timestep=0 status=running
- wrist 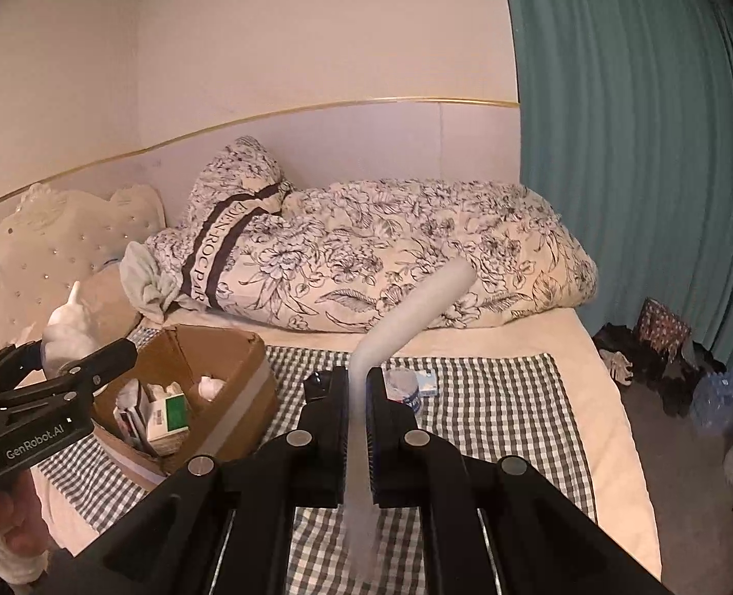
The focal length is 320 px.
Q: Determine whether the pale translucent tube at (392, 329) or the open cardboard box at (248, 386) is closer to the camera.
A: The pale translucent tube.
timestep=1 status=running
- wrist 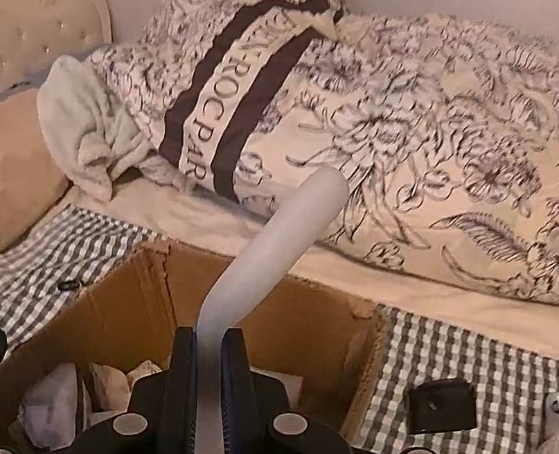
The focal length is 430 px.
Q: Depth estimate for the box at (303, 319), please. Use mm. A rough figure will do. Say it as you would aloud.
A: Three hundred forty-five millimetres.
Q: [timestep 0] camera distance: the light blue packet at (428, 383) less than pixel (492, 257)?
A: Yep.
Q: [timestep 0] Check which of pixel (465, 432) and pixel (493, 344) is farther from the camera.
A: Pixel (493, 344).
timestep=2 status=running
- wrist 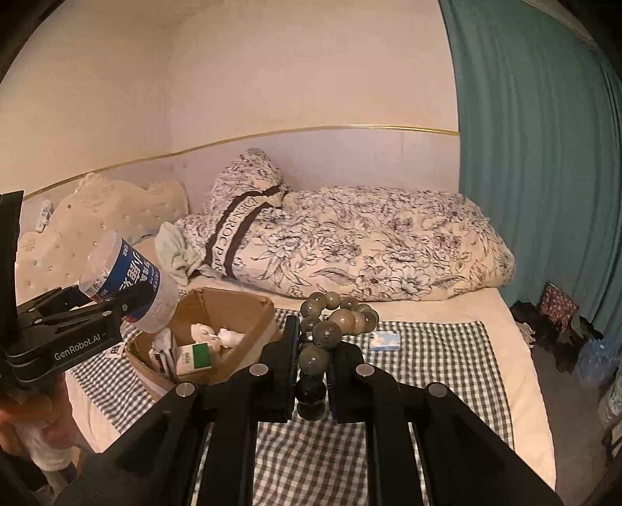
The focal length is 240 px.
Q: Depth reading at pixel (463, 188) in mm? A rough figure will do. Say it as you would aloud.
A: One thousand one hundred eighteen millimetres.
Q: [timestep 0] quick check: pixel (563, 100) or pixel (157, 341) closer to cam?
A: Pixel (157, 341).
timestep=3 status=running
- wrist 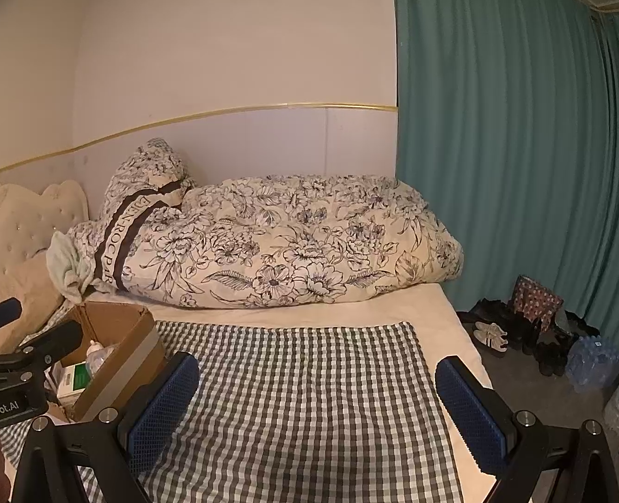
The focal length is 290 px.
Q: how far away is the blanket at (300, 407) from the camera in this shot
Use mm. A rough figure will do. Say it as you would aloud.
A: Four hundred thirty-six millimetres.
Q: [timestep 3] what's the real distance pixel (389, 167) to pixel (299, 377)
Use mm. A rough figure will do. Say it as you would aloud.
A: One thousand eighty-six millimetres.
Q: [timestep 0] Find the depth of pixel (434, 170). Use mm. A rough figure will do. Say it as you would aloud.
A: One thousand two hundred twenty-eight millimetres.
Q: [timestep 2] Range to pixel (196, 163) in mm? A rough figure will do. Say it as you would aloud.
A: One thousand six hundred nine millimetres.
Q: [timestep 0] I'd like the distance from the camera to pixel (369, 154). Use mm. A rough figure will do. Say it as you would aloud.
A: One thousand two hundred fifty-seven millimetres.
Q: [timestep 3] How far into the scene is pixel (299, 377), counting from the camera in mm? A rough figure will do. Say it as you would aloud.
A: Five hundred millimetres.
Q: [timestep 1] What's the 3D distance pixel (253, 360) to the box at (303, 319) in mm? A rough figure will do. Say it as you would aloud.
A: Ninety-one millimetres.
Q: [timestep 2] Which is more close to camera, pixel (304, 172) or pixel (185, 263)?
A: Pixel (185, 263).
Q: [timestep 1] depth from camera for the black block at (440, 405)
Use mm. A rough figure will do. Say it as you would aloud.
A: Three hundred sixty-four millimetres.
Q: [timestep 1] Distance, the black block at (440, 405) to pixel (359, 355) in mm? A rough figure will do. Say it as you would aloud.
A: One hundred fifteen millimetres.
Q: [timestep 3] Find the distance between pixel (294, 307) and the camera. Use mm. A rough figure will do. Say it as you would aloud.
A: Seven hundred twenty-four millimetres.
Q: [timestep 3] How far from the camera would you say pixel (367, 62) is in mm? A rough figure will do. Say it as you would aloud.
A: One thousand one hundred four millimetres.
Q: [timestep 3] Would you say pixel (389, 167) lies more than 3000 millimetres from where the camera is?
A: Nope.
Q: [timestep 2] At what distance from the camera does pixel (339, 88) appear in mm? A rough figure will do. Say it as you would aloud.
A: One thousand ninety-eight millimetres.
